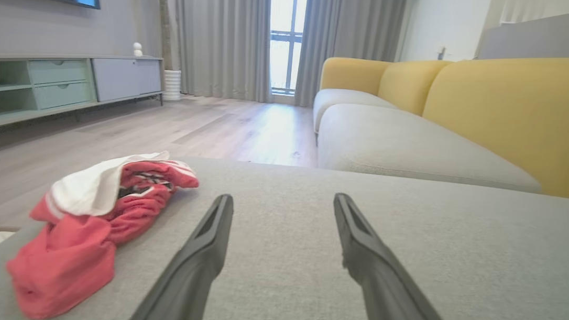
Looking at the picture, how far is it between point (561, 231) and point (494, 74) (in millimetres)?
958

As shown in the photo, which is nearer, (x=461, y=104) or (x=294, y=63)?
(x=461, y=104)

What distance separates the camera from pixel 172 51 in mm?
3267

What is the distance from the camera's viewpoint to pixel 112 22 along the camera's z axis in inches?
97.64

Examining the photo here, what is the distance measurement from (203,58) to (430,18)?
282.4 centimetres

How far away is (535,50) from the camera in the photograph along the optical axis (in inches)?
47.50

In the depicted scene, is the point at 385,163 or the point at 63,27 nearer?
the point at 385,163

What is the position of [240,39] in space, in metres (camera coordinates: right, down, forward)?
(-0.600, -1.646, 3.629)

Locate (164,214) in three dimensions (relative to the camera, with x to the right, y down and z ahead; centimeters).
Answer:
(-14.5, 6.6, 30.2)

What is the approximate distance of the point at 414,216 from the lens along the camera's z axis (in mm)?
332

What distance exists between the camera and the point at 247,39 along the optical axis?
142.63 inches

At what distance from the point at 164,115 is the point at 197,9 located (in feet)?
6.390

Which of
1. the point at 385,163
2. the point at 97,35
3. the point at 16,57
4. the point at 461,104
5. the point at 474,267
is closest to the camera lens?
the point at 474,267

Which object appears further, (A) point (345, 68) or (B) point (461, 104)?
(A) point (345, 68)

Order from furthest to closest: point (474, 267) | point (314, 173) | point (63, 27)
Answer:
point (63, 27)
point (314, 173)
point (474, 267)

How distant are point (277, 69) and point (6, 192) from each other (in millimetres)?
3385

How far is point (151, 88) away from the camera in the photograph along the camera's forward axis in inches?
104.08

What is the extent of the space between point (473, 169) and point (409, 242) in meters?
0.529

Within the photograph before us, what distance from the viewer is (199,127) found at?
2160mm

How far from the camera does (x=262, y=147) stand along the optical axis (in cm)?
182.1

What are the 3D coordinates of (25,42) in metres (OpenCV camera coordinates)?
(-1.789, -0.821, 1.720)

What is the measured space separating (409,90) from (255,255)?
192.6 centimetres

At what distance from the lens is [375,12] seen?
3.360 meters
